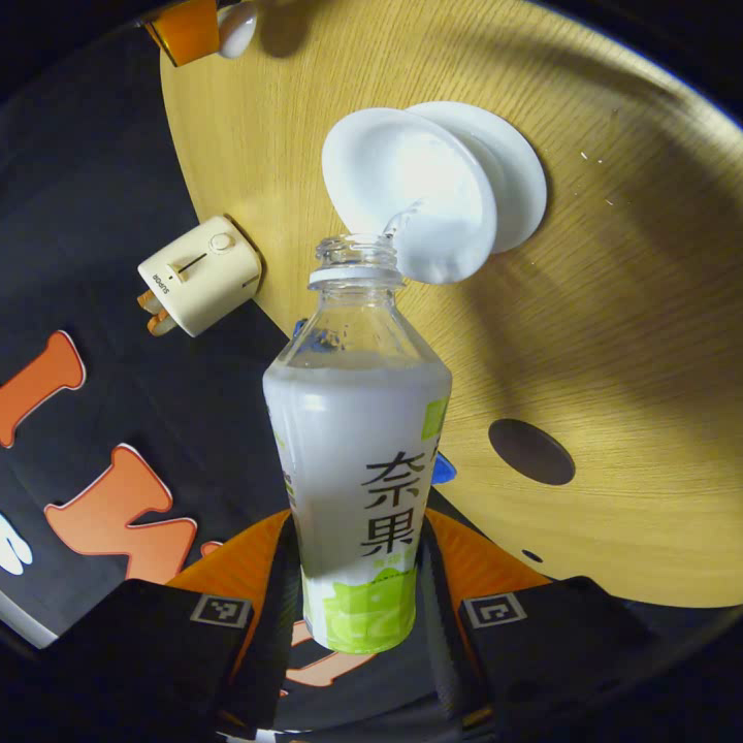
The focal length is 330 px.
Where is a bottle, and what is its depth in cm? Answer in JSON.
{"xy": [355, 444], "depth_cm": 8.2}
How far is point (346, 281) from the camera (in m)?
0.095
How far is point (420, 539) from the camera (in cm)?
11.1
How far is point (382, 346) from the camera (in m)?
0.088
